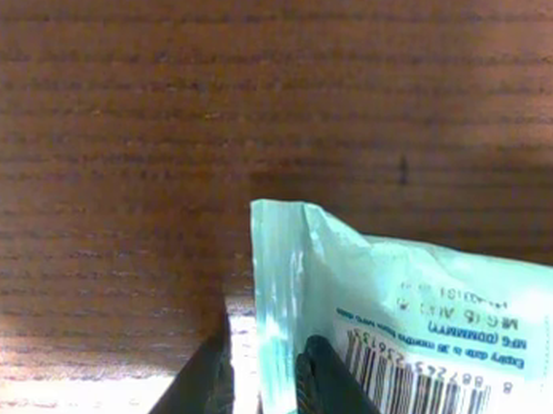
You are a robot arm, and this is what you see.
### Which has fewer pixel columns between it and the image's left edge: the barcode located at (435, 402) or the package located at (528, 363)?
the barcode

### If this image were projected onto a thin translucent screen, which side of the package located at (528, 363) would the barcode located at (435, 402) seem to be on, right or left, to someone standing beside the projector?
left

